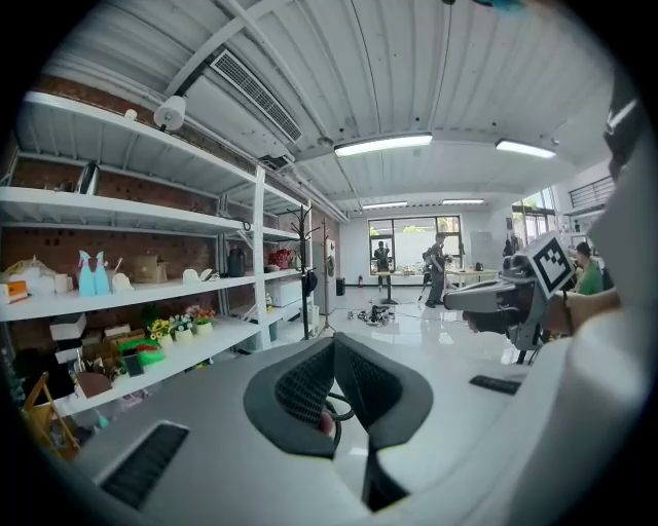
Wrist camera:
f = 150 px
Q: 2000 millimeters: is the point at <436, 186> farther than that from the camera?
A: yes
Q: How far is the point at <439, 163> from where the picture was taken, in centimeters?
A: ~233.1 centimeters
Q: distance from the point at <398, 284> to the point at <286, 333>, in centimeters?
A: ~464.3 centimeters
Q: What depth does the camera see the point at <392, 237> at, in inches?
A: ~210.1 inches
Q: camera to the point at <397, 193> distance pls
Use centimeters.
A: ~348.8 centimeters
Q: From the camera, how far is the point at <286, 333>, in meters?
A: ~1.898 meters
